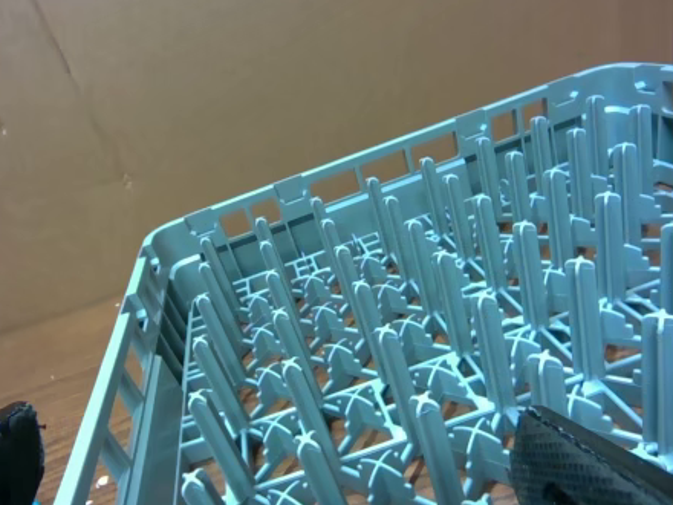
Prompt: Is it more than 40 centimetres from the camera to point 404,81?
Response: Yep.

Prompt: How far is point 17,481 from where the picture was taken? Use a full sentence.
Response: Along the camera's viewing axis, point 17,481 is 8.1 centimetres out.

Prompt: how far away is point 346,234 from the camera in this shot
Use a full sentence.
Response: The range from the camera to point 346,234 is 50.6 centimetres.

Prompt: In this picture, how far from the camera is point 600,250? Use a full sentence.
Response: From the viewpoint of this photo, point 600,250 is 33.8 centimetres away.

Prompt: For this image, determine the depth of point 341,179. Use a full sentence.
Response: Point 341,179 appears at a camera distance of 56.8 centimetres.

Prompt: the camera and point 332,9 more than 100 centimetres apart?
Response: Nope.

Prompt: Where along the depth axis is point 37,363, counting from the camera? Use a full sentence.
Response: Point 37,363 has a depth from the camera of 52.9 centimetres.

